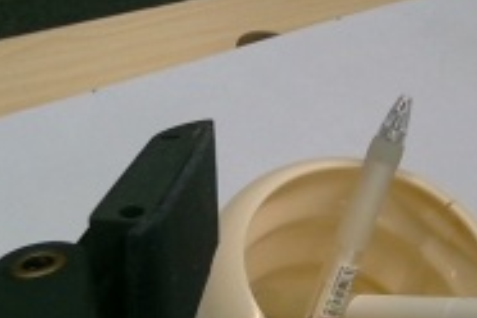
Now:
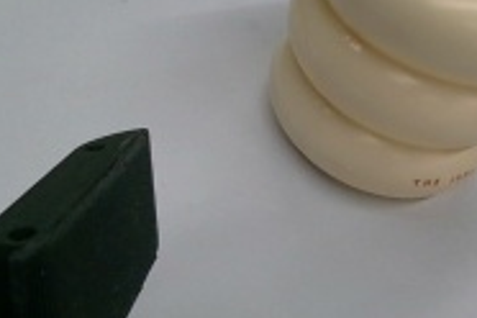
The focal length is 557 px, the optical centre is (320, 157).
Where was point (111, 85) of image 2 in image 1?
out of view
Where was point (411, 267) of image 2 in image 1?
out of view
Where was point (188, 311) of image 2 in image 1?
out of view
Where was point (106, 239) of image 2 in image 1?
on the gripper
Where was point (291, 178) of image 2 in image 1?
out of view
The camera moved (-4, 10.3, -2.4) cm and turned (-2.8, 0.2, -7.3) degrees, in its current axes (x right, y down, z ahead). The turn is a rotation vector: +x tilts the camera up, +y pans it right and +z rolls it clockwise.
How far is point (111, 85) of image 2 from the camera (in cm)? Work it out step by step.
Same point in image 1: out of view, so can't triangulate
Estimated depth ≈ 22.9 cm
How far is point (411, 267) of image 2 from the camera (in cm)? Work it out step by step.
Same point in image 1: out of view, so can't triangulate
Estimated depth ≈ 21.5 cm
